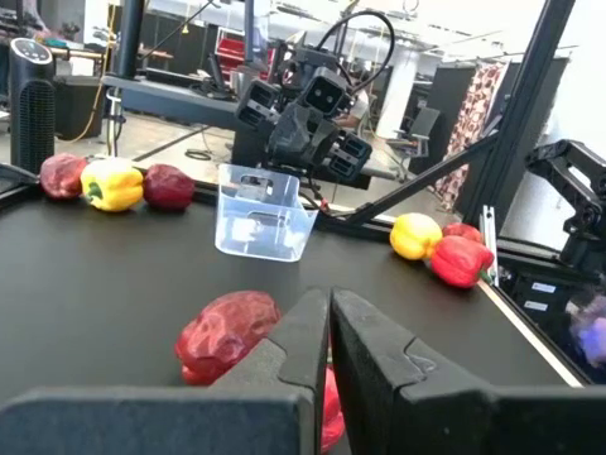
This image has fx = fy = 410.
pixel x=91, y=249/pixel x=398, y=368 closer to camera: pixel x=398, y=368
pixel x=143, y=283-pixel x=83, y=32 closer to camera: pixel x=143, y=283
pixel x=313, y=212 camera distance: 22.0 inches
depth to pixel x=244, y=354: 11.2 inches
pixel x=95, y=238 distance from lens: 20.1 inches
